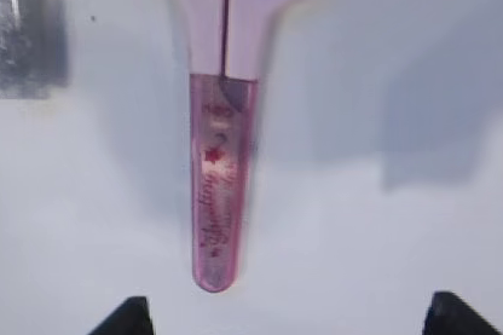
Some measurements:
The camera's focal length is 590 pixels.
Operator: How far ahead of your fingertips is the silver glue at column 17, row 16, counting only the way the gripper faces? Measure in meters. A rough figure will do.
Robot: 0.06 meters.
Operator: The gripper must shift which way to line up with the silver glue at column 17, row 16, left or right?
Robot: Left.
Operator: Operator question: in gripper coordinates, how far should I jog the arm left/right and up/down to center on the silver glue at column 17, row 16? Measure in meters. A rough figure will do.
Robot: Left 0.07 meters; up 0.05 meters.
